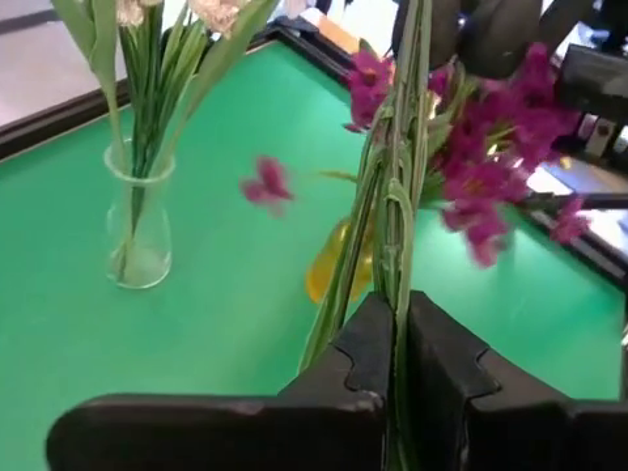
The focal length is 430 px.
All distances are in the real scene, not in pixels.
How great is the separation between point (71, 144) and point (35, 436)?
302 mm

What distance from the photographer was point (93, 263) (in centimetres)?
41.3

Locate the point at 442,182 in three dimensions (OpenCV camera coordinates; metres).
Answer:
(0.076, -0.031, 0.246)

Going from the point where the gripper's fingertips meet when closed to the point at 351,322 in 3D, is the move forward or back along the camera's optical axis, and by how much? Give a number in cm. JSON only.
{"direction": "back", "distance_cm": 2.4}

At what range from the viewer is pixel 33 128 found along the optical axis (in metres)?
0.461

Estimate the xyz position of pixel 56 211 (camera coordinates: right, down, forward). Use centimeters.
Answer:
(-25.2, -2.4, 43.3)

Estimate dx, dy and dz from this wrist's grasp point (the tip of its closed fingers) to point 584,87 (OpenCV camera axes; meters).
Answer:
(0.107, -0.089, 0.078)

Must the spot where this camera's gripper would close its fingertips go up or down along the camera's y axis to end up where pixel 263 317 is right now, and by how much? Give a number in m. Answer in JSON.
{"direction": "down", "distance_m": 0.063}

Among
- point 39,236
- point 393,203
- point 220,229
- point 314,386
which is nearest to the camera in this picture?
point 314,386

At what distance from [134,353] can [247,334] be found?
0.101m

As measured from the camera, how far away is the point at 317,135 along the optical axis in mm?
632

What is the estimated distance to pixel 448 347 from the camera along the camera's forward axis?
7.2 cm

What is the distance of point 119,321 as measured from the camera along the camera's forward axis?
389mm

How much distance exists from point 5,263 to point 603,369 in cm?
70.3

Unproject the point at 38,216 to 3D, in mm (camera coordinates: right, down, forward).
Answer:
(-263, -18, 423)

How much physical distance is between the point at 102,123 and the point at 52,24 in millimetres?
1856

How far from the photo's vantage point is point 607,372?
21.53 inches

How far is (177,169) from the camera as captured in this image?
0.511 m

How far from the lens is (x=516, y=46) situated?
0.198 meters

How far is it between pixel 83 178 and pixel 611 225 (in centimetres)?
83.5

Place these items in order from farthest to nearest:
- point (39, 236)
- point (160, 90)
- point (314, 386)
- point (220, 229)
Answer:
point (220, 229)
point (39, 236)
point (160, 90)
point (314, 386)

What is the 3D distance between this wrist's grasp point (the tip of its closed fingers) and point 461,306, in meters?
0.461

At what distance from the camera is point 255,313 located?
0.435 meters

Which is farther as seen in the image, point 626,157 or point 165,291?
point 165,291

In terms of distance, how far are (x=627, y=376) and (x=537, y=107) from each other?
53.6 centimetres

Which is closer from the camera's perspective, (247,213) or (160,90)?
(160,90)

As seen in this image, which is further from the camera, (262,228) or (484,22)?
(262,228)
